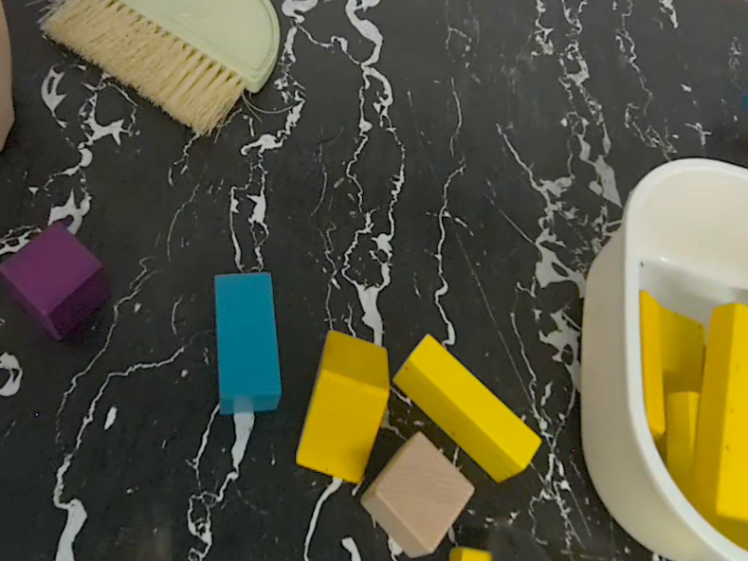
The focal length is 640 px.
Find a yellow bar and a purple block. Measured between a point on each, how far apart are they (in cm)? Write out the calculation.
Yellow bar: pixel (483, 427), depth: about 25.5 cm
Purple block: pixel (54, 278), depth: about 25.9 cm
Gap across the image: about 18.2 cm
Depth gap = 25.9 - 25.5 = 0.4 cm
Total distance = sqrt(gap across the image^2 + depth gap^2) = sqrt(18.2^2 + 0.4^2) = 18.2 cm
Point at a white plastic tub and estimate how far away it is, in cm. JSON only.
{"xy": [724, 234], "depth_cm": 31.4}
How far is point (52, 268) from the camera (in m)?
0.261
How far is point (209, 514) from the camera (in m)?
0.252
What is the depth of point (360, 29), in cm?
39.3
